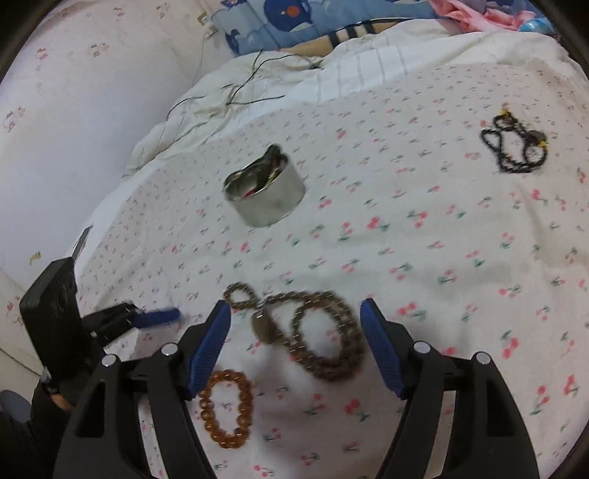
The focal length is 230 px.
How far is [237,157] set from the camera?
43.9cm

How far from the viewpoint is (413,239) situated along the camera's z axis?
0.157m

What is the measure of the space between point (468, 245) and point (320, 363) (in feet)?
0.443

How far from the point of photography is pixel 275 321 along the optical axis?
0.601 feet

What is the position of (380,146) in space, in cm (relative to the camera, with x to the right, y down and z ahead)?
(10.5, -12.4, 24.7)

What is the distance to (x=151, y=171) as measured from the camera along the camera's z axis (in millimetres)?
591

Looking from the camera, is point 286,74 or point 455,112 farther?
point 286,74

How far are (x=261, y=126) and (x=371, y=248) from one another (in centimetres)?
44.2

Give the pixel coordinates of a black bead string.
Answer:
(513,147)

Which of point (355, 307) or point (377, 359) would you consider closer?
point (377, 359)

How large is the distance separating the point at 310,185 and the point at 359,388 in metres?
0.229

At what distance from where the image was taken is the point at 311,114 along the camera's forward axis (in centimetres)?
41.1

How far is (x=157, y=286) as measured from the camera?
13.06 inches

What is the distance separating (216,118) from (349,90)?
1.751ft

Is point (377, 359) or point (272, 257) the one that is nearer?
point (377, 359)

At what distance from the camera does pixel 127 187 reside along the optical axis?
1.829 feet

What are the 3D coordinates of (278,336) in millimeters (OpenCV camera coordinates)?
(-13, 72, 173)

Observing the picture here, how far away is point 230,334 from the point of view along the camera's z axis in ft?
0.658
